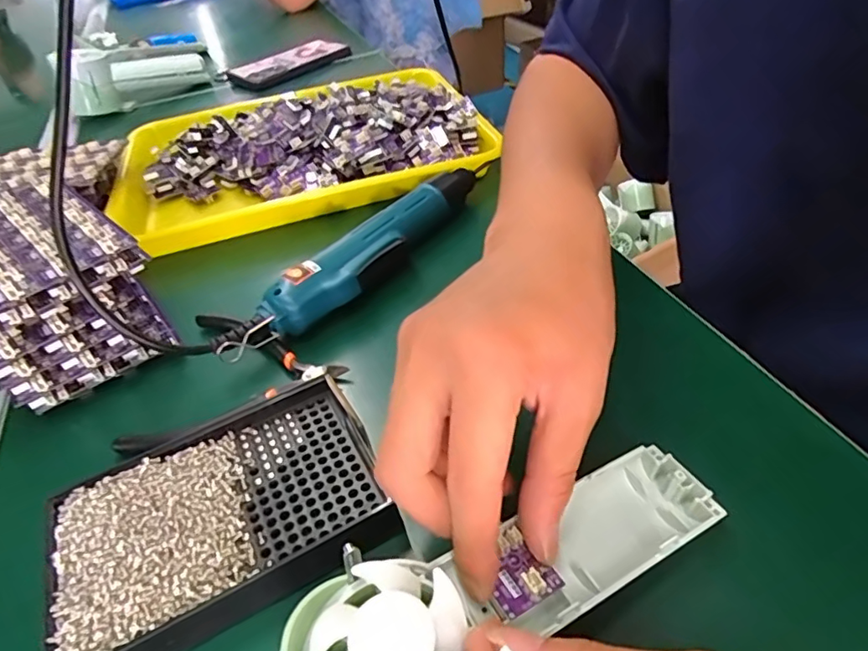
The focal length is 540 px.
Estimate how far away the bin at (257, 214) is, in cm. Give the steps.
Edge pixels: (107, 214), (489, 120)
Physical size ≈ 37.2 cm
Size in pixels = √((489 - 107)² + (214 - 120)²) = 393 px
Depth = focal length × physical size / size in pixels = 540 × 37.2 / 393 = 51.1 cm
